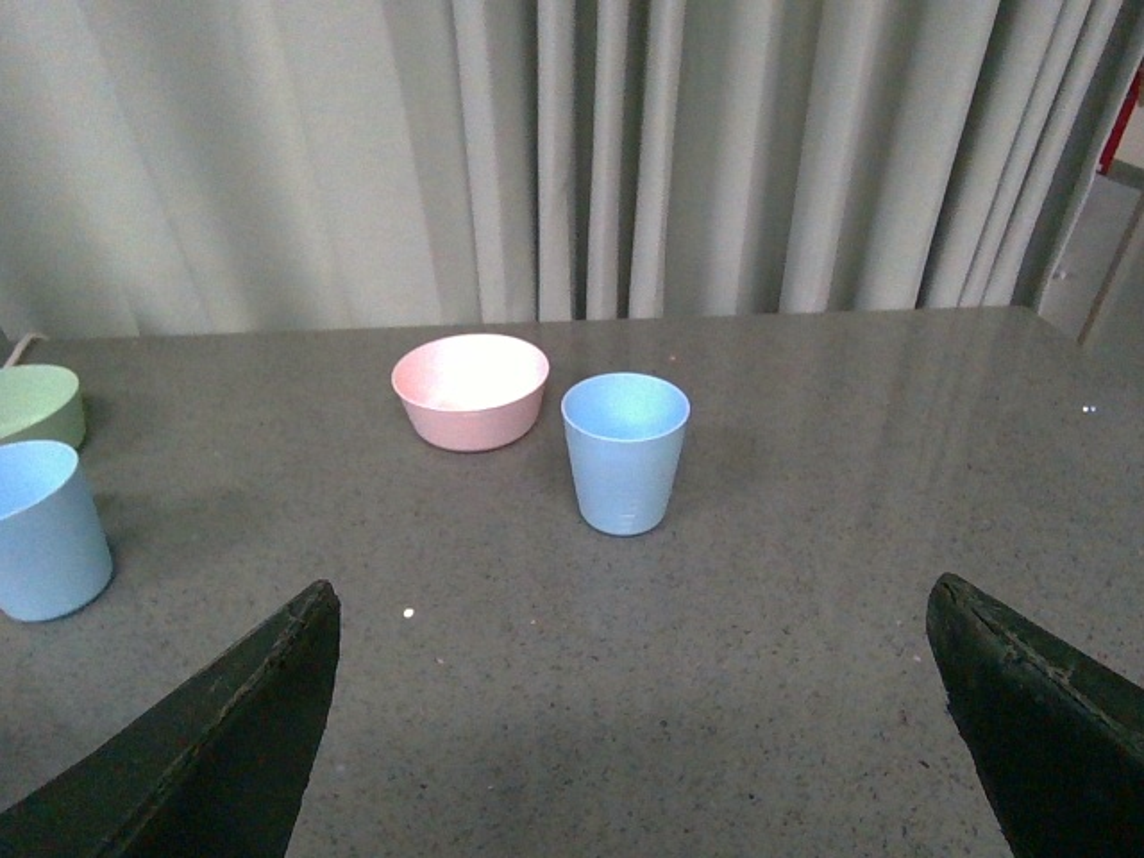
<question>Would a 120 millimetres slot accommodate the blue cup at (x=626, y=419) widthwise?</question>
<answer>Yes</answer>
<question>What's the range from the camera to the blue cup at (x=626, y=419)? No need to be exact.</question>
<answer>Somewhere near 47 centimetres.</answer>
